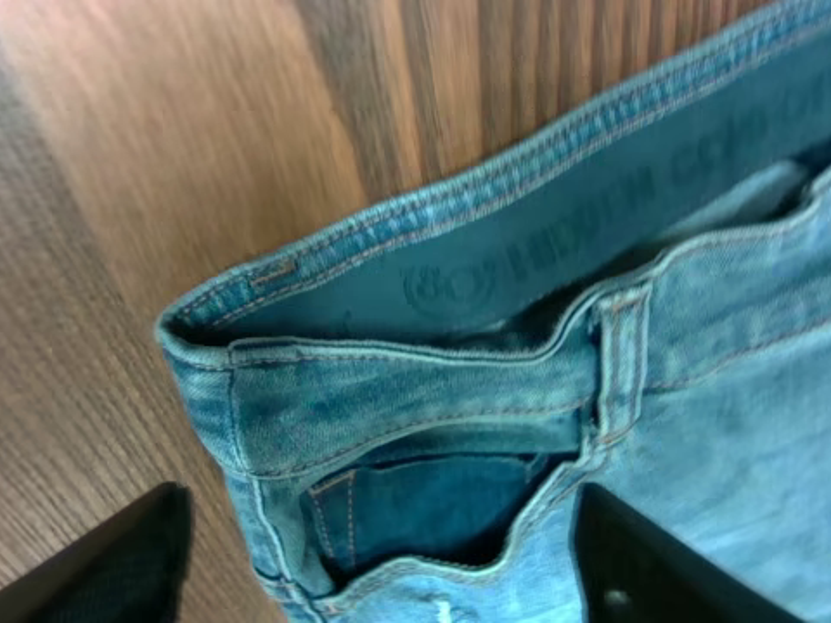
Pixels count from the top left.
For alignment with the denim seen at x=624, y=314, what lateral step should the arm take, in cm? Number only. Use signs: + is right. 6.1
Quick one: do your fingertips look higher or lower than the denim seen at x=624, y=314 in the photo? lower
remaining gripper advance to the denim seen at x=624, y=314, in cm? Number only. 5.5
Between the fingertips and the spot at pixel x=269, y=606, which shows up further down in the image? the spot at pixel x=269, y=606
